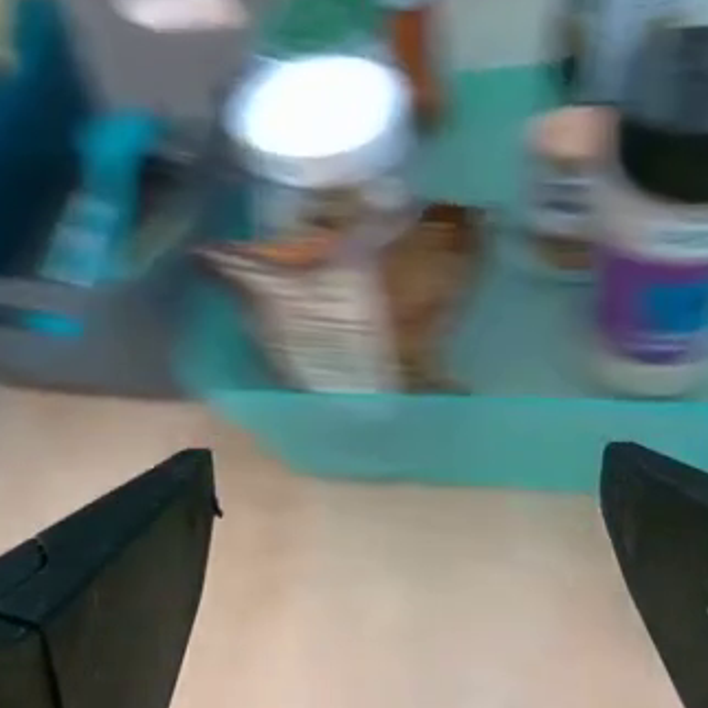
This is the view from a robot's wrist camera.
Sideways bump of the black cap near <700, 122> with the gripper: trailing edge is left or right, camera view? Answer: Left.
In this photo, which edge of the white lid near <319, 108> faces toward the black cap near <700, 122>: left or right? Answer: Right.
